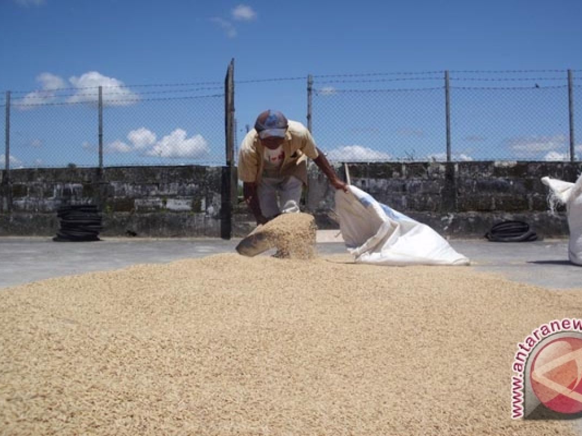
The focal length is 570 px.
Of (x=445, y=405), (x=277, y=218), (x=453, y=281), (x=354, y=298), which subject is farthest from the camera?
(x=277, y=218)

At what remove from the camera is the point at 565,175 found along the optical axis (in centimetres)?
861

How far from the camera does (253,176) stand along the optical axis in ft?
14.5

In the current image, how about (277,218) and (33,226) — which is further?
(33,226)

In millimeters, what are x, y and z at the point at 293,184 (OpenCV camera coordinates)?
(18, -272, 4645)

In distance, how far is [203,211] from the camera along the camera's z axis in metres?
9.03

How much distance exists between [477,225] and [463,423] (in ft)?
24.5

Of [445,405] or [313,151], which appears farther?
[313,151]

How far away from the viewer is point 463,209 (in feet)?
28.6

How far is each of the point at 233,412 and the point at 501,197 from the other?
312 inches

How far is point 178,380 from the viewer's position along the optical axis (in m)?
1.68

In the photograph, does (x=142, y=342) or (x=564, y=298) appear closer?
(x=142, y=342)

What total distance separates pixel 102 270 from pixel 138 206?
4.67 m

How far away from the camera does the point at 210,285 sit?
105 inches

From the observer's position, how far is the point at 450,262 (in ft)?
14.6

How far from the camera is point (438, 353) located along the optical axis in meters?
2.11

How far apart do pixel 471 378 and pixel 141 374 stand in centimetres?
105

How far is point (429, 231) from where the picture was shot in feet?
15.3

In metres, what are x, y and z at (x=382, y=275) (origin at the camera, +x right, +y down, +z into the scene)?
(0.53, 0.34, 3.33)

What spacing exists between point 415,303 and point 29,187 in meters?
8.40

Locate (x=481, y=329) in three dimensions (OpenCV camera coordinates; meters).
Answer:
(0.80, 0.47, 2.38)

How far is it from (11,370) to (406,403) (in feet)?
3.59

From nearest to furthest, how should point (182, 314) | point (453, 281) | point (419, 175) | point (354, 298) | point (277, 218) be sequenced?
point (182, 314)
point (354, 298)
point (453, 281)
point (277, 218)
point (419, 175)
